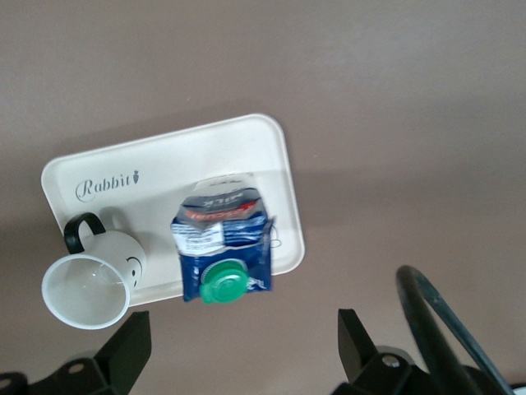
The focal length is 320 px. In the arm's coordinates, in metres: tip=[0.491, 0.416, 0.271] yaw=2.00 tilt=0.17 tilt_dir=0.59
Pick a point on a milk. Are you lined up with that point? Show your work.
Milk: at (223, 239)
Going straight down, the gripper lands at: (247, 226)
Gap right in the image ≈ -0.022 m
Gap up in the image ≈ -0.009 m
Image right, in the arm's axes = (cos(yaw), sin(yaw)) = (cos(2.00), sin(2.00)) = (-0.416, 0.909)
Image up, in the arm's axes = (-sin(yaw), cos(yaw)) = (-0.909, -0.416)
Move = gap right · image right + gap up · image up = -0.022 · (-0.416, 0.909) + (-0.009) · (-0.909, -0.416) = (0.017, -0.016) m
Goal = tip + move = (0.491, 0.416) + (0.017, -0.016) = (0.508, 0.400) m
Distance to move = √(0.017² + (-0.016)²) = 0.023 m
Lined up (within 0.02 m)? 0.023 ≥ 0.02, so no
